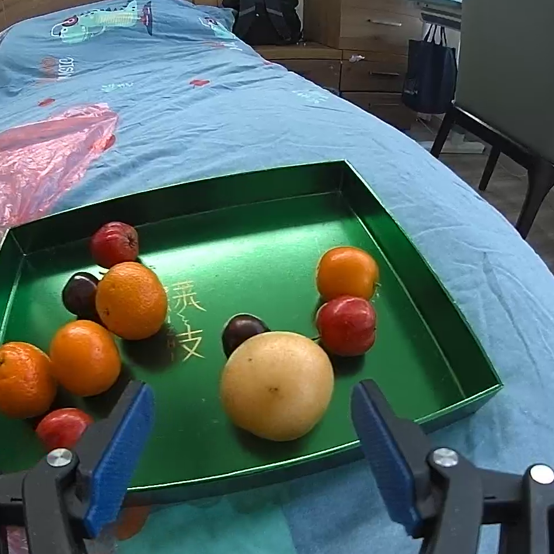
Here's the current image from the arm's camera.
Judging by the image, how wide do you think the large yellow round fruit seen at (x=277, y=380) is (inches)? 2.0 inches
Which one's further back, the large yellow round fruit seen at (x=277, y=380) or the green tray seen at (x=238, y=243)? the green tray
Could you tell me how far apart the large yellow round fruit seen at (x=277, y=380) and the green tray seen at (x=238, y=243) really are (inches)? 5.6 inches
